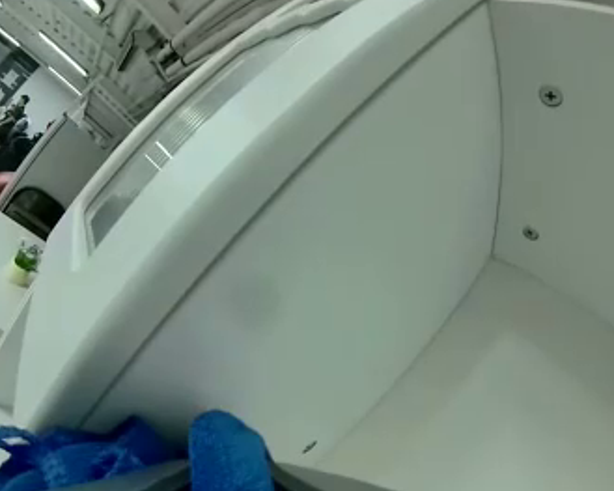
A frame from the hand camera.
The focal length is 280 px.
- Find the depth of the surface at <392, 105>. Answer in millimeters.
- Around 113 millimeters.
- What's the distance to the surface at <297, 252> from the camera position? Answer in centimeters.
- Around 10.4 centimeters.
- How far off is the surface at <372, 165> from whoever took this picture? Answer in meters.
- Around 0.116 meters.
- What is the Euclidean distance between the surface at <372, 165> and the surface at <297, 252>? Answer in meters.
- Around 0.046 meters.
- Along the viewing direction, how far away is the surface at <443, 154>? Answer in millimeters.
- Around 151 millimeters.
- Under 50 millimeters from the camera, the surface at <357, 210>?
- No.
